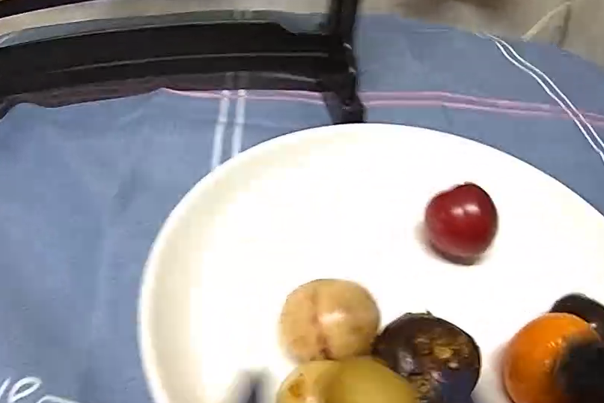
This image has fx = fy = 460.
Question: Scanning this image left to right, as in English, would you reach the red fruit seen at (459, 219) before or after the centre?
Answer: after

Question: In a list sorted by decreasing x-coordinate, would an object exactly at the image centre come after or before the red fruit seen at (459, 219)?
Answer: after

